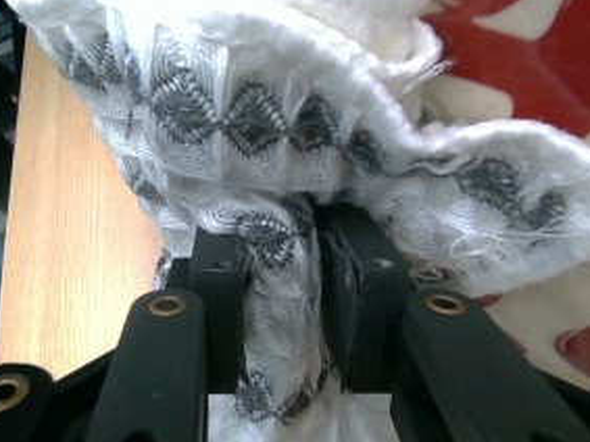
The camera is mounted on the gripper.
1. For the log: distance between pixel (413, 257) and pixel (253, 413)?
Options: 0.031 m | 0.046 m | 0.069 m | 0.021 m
0.046 m
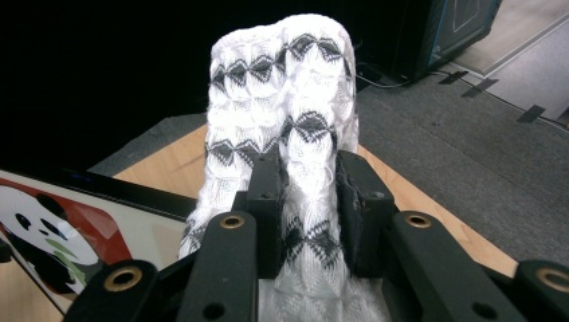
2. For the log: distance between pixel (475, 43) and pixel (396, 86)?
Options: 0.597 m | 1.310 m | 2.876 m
0.597 m
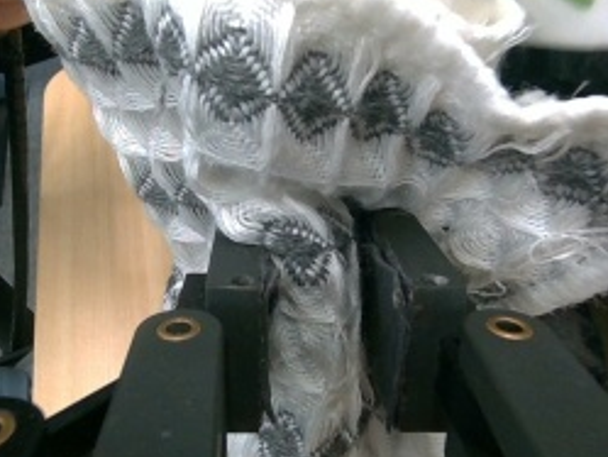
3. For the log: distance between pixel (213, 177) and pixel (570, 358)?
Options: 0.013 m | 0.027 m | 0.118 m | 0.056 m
0.056 m
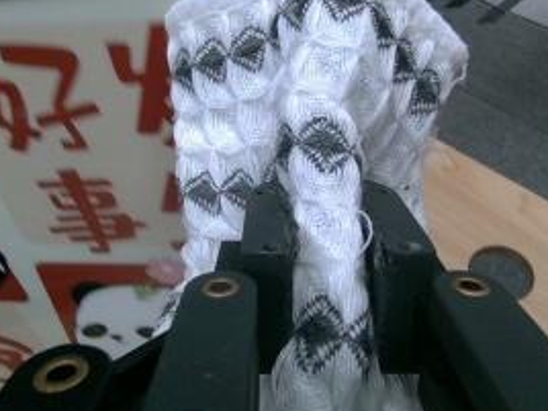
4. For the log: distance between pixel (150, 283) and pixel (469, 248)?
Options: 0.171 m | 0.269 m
0.269 m
